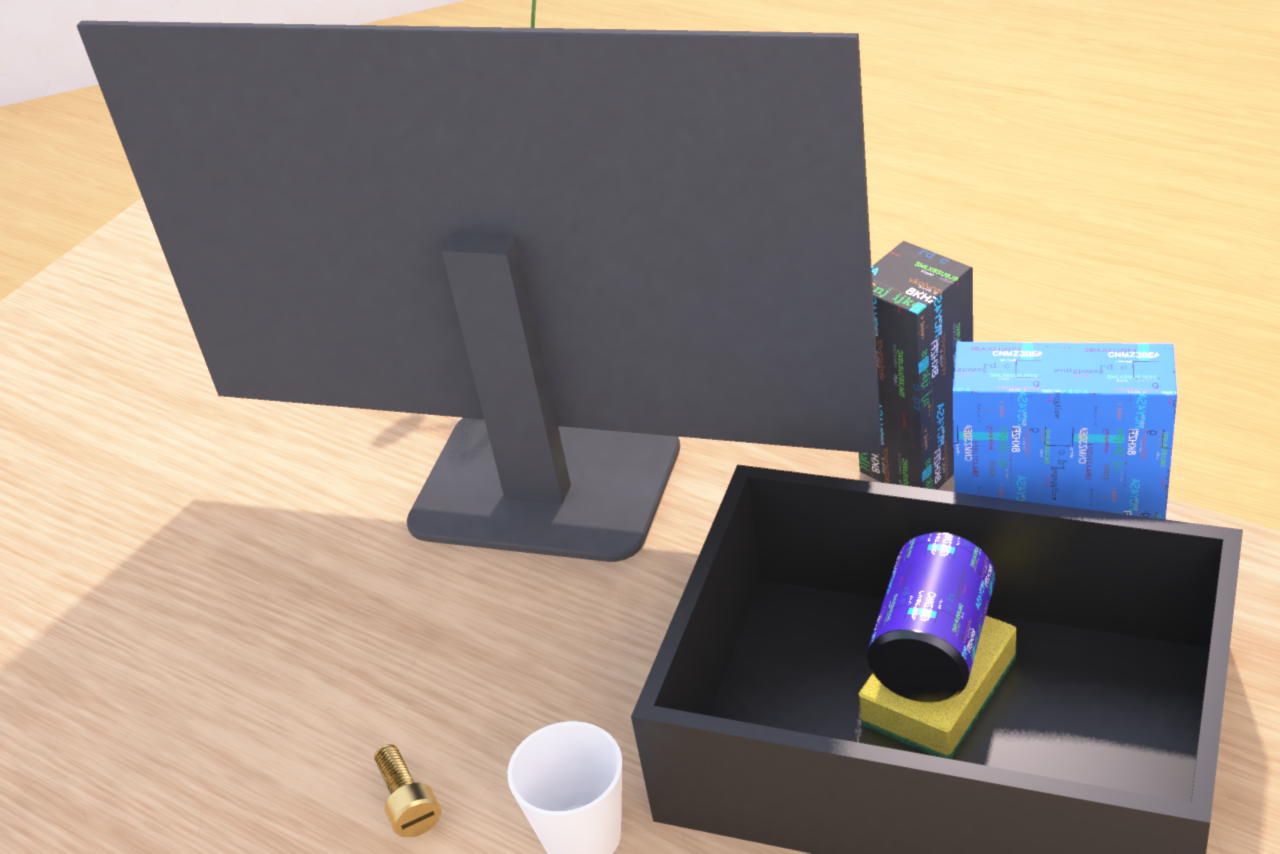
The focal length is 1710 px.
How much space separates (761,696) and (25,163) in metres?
2.586

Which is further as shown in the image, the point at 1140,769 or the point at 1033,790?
the point at 1140,769

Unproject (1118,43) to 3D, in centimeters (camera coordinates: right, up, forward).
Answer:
(89.8, 71.9, 320.9)

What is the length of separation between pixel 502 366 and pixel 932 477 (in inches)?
14.83

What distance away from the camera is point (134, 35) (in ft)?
4.341

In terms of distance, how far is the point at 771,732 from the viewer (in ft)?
3.764

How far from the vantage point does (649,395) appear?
56.18 inches

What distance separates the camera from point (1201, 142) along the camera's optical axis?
2.927 m

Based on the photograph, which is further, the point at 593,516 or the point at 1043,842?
the point at 593,516

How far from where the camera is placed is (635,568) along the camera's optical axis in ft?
4.756

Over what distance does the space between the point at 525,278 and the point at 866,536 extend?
0.341 metres

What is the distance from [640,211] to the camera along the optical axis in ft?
4.270

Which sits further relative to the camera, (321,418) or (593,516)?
(321,418)

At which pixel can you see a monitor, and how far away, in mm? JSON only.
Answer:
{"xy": [517, 245], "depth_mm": 1352}

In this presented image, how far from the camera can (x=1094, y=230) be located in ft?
9.115

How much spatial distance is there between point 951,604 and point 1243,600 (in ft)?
0.891

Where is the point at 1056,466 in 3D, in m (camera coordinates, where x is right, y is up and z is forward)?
(0.319, -0.030, 1.311)

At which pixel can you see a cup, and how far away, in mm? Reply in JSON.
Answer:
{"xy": [568, 783], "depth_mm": 1255}

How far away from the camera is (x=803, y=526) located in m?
1.357
